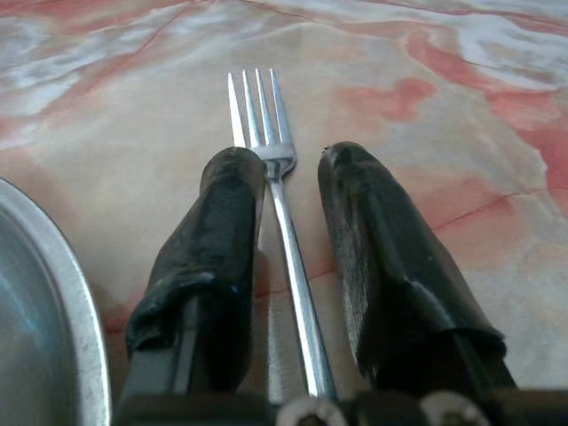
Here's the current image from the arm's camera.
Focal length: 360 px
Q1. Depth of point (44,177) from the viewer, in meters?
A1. 0.130 meters

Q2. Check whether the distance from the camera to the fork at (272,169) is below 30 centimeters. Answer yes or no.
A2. yes

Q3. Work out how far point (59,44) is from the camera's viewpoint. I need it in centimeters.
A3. 19.9 centimeters

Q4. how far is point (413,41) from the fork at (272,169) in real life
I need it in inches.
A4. 5.4 inches

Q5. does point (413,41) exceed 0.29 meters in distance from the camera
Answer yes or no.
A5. no

